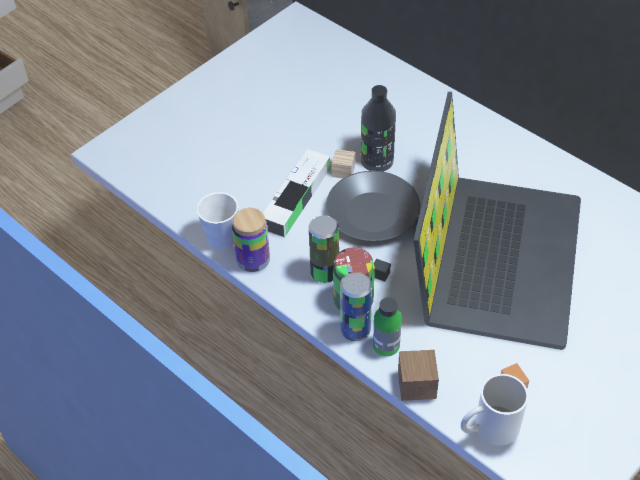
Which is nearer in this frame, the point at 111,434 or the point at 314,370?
the point at 111,434

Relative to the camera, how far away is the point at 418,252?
64.81 inches

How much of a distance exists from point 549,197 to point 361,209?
0.362 meters

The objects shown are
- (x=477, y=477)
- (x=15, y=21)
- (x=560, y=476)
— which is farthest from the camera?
(x=15, y=21)

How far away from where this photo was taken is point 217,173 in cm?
204.4

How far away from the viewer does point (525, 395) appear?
1.597 metres

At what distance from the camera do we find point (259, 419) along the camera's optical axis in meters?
2.510

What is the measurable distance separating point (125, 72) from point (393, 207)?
5.440 ft

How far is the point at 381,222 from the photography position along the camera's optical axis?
194.7cm

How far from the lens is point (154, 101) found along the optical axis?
7.168ft

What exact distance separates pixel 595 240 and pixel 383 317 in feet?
1.590

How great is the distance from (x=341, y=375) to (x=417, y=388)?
0.926m

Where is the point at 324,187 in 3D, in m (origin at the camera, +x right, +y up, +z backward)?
(0.009, 0.103, -2.013)

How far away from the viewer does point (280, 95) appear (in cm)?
218.8

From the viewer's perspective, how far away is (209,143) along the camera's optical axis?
2.099m

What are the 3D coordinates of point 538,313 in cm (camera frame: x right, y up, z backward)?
(38.3, -12.9, -179.3)

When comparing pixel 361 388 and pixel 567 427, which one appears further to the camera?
pixel 361 388
